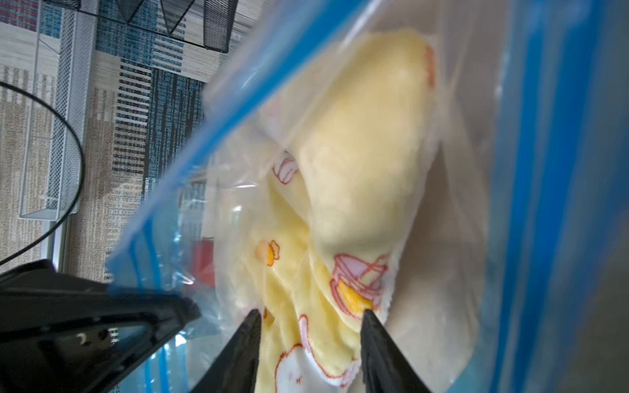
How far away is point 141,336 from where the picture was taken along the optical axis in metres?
0.110

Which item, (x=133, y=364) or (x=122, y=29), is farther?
(x=122, y=29)

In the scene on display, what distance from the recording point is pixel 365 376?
85mm

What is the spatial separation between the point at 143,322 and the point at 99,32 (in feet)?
2.216

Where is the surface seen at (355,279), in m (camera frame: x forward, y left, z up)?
(0.111, -0.022, -0.040)

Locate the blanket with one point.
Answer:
(357, 169)

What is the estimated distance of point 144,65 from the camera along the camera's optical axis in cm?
53.1

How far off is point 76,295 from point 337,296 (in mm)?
121

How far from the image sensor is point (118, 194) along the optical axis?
537 mm

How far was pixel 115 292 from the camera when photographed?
10.6 cm

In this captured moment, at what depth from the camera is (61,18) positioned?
451 millimetres

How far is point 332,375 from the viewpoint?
0.128m

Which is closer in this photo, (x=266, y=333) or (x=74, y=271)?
(x=266, y=333)

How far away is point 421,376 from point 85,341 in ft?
0.577

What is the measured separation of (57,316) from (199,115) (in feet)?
1.931

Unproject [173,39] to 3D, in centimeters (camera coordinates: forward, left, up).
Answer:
(54.9, 34.3, 36.2)

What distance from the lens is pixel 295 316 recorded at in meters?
0.146

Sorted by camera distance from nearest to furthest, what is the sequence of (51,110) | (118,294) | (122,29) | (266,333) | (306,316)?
(118,294)
(306,316)
(266,333)
(51,110)
(122,29)
